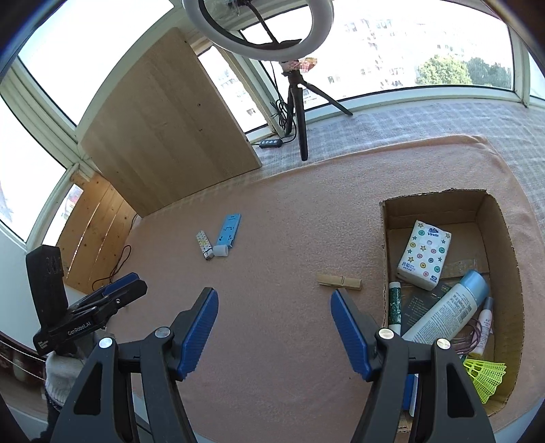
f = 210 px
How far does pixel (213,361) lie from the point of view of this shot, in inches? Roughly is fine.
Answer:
12 in
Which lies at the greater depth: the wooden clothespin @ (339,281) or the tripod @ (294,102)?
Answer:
the tripod
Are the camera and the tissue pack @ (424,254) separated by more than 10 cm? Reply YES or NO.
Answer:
YES
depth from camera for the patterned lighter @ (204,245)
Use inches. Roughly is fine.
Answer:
17 in
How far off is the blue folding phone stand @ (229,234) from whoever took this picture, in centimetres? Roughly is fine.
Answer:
41 cm
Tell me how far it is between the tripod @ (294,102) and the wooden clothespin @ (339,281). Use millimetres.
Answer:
355 mm
